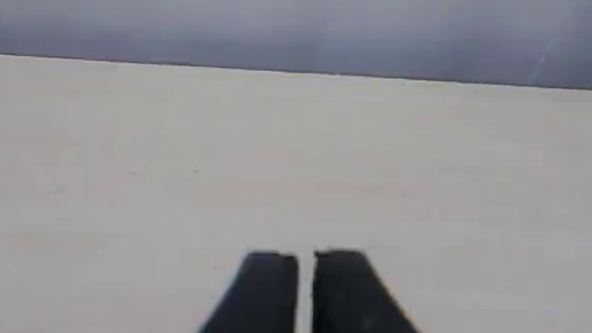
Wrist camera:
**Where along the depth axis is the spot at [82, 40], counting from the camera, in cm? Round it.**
73

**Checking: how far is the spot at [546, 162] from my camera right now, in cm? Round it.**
61

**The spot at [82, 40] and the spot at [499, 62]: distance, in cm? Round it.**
35

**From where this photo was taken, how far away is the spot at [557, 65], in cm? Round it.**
76

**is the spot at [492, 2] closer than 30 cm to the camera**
no

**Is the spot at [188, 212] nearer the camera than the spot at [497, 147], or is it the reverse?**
spot at [188, 212]

